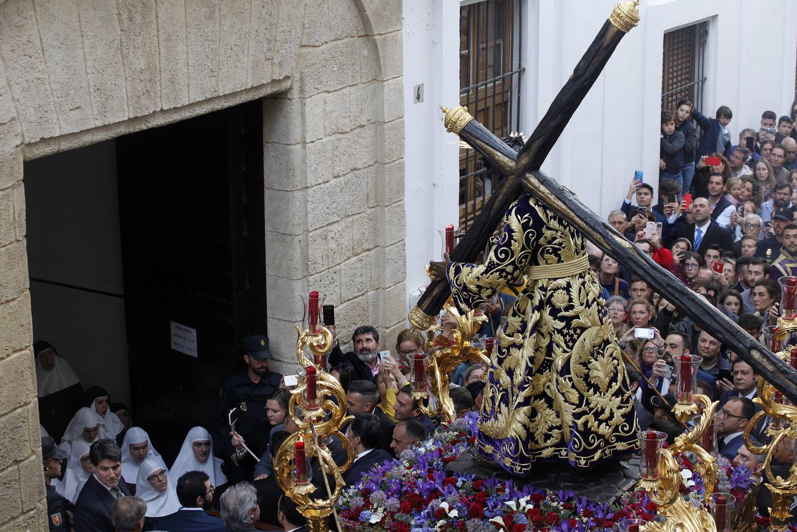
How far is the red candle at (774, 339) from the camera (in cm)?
1069.9
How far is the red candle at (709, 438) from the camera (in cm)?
996.9
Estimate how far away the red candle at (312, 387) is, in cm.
1037.3
